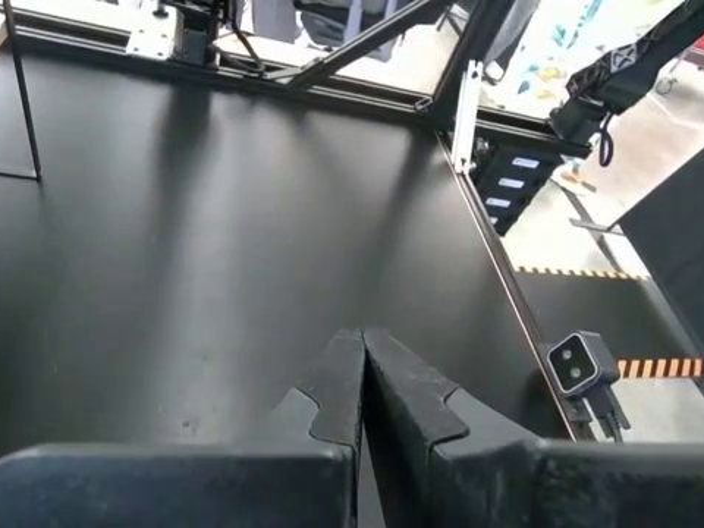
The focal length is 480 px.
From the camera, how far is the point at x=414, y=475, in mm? 67mm
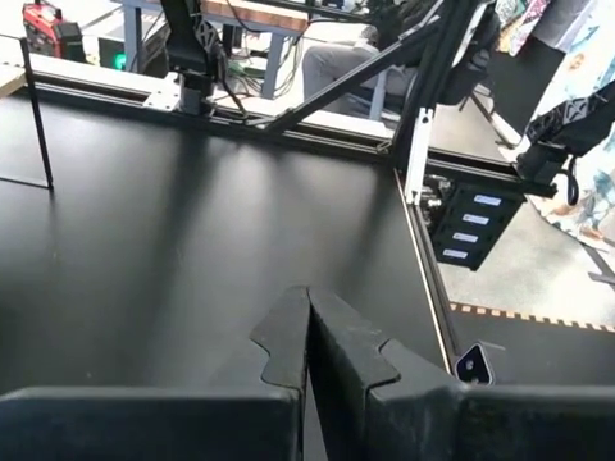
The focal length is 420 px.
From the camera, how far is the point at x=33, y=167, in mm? 522mm
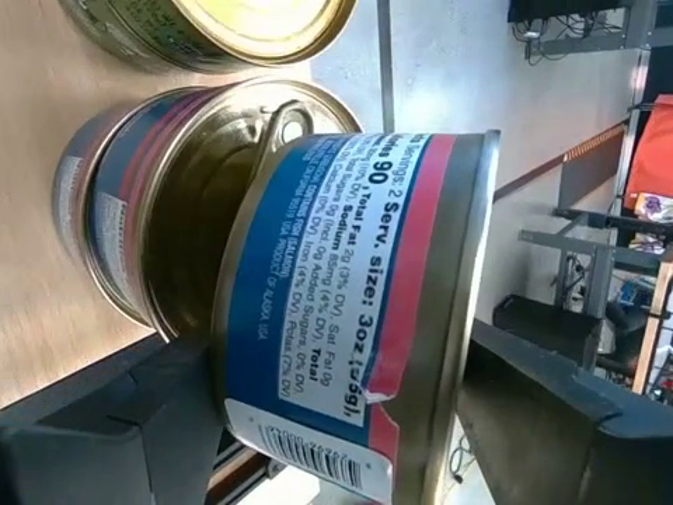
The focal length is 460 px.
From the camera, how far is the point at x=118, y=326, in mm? 179mm
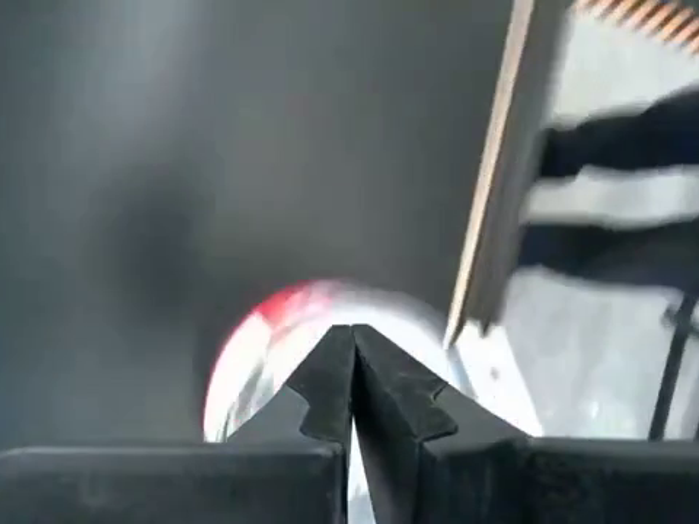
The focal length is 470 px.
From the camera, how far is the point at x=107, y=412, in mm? 151mm
